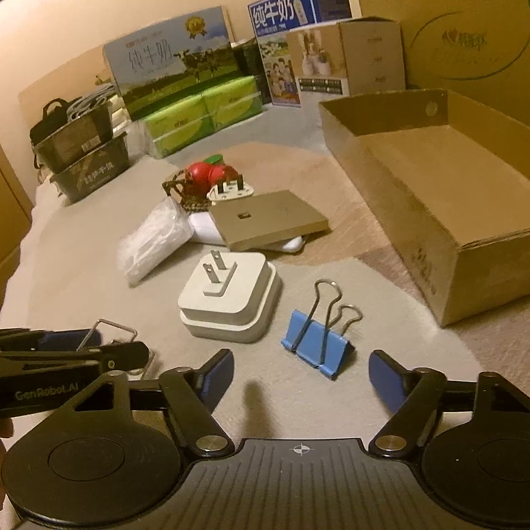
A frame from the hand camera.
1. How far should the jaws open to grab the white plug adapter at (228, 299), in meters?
0.067
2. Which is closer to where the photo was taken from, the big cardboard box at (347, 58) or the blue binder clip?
blue binder clip
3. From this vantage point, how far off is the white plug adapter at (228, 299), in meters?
0.195
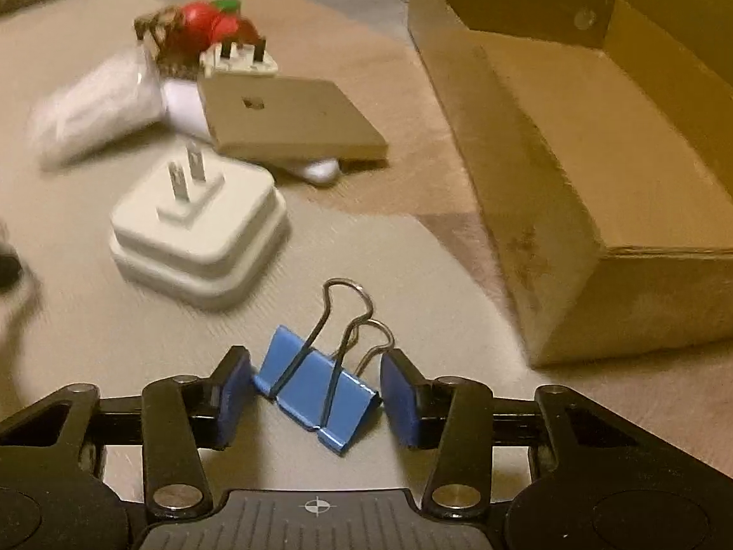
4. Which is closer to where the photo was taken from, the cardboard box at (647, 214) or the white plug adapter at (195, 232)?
white plug adapter
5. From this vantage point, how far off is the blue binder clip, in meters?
0.149
